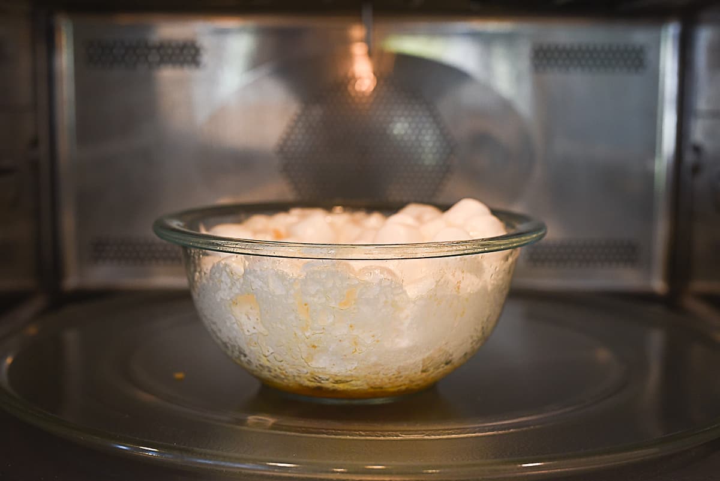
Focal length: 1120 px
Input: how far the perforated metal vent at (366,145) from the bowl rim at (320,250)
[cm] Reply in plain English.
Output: The vector from the perforated metal vent at (366,145) to the bowl rim at (320,250) has a length of 32.7 cm.
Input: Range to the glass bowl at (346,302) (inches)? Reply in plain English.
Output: In this image, the depth of the glass bowl at (346,302) is roughly 22.8 in.
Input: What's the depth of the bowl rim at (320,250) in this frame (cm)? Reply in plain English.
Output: From the lens, the bowl rim at (320,250) is about 56.8 cm away.
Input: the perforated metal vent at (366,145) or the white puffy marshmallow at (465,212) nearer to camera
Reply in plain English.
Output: Comparing the perforated metal vent at (366,145) and the white puffy marshmallow at (465,212), the smaller distance from the camera belongs to the white puffy marshmallow.
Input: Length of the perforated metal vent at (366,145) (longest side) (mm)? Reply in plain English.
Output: In the real world, the longest dimension of the perforated metal vent at (366,145) is about 138 mm.
